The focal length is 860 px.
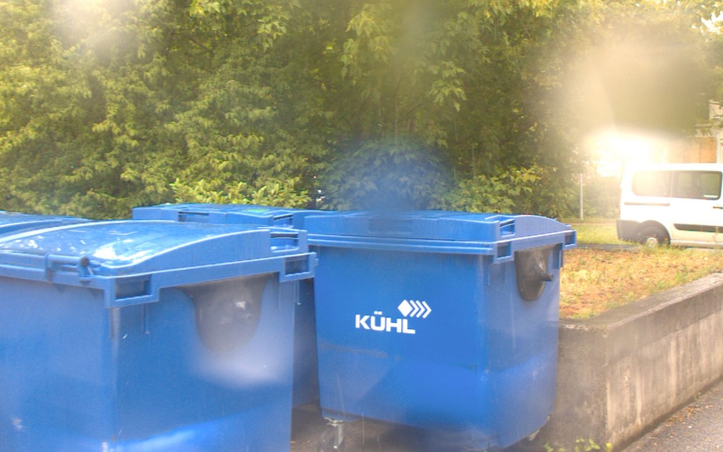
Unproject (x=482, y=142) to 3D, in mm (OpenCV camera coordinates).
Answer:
(1562, -1034, 11040)

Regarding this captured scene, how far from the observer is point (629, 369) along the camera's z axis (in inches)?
188

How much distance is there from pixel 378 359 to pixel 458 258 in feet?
2.31

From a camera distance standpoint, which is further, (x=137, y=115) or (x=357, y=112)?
(x=357, y=112)

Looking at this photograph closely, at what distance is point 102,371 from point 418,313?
1.83 m

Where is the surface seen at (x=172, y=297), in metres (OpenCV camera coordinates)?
(-0.64, 0.23, 2.89)

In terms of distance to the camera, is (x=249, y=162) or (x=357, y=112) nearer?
(x=249, y=162)

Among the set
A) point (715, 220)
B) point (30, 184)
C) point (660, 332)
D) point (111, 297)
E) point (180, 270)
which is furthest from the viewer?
point (715, 220)

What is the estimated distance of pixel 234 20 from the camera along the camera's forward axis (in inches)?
303

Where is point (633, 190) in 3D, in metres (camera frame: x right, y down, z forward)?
(5.98, -0.75, 18.76)

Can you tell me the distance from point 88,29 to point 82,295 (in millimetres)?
6095

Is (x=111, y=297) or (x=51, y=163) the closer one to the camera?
(x=111, y=297)

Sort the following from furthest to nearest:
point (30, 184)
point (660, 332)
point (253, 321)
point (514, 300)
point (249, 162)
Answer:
point (30, 184) → point (249, 162) → point (660, 332) → point (514, 300) → point (253, 321)

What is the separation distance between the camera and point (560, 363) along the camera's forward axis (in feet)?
15.2

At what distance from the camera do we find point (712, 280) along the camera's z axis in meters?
6.88

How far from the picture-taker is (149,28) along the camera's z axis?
26.8 feet

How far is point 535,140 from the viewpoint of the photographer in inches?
396

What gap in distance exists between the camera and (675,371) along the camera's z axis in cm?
549

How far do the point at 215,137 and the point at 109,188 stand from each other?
2.42 metres

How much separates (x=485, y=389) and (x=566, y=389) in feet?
2.77

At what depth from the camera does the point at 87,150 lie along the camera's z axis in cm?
886

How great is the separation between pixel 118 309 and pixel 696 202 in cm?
1705

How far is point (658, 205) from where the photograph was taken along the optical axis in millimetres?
18212
